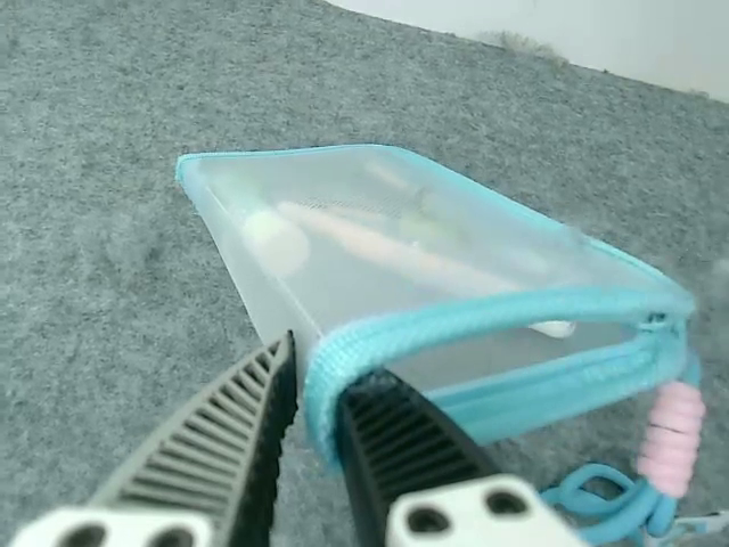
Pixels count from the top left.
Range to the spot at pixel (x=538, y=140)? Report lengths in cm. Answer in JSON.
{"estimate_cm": 32.4}
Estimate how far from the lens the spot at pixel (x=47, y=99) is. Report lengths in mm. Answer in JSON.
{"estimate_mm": 278}
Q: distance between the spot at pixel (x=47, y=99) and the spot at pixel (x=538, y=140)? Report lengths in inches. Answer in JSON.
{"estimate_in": 11.2}
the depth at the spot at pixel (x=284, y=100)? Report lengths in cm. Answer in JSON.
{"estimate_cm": 30.7}
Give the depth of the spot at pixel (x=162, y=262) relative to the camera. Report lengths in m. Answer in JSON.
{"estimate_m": 0.237}
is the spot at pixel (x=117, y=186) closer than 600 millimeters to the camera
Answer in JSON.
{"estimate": true}
